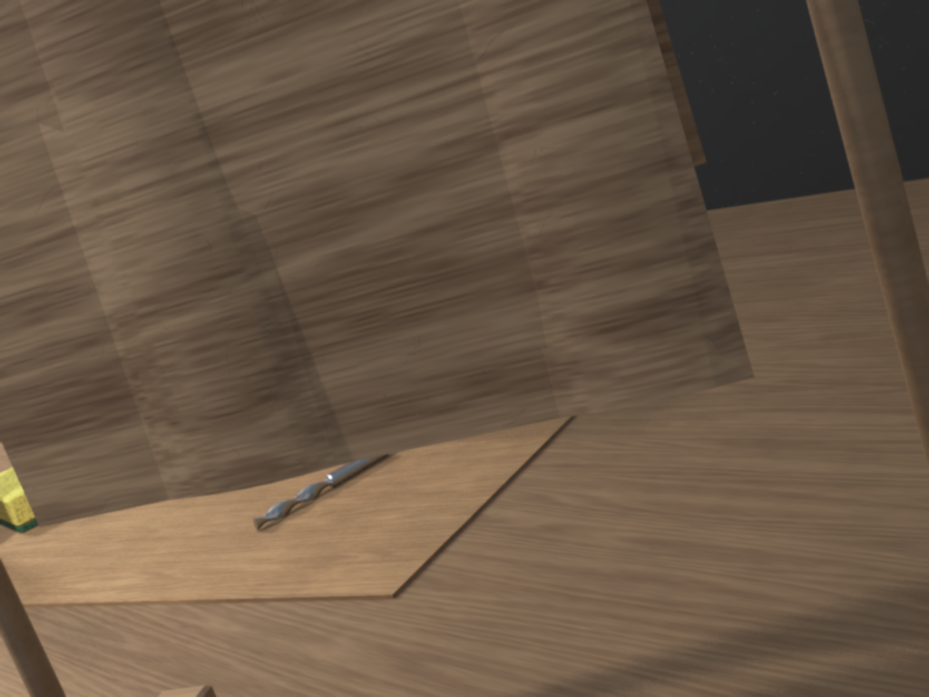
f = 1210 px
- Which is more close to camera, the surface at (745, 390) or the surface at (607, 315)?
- the surface at (607, 315)
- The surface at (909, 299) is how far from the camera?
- 35.0 cm
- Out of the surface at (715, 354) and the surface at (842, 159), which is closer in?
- the surface at (715, 354)
